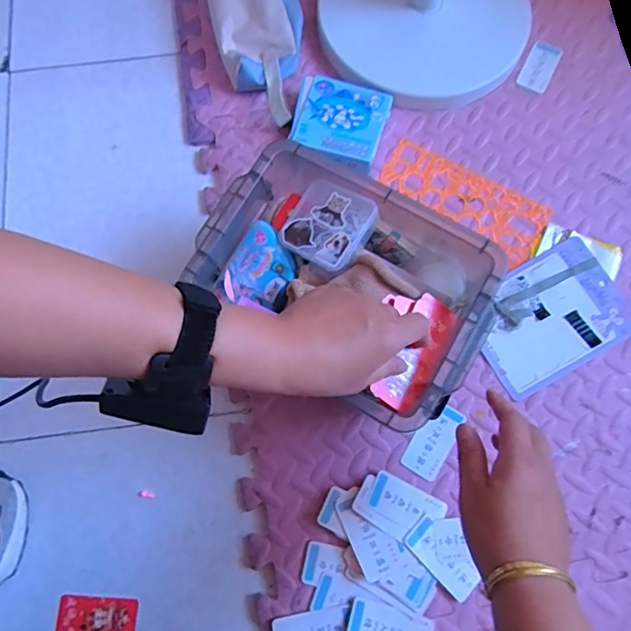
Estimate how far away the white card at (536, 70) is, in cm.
66.6
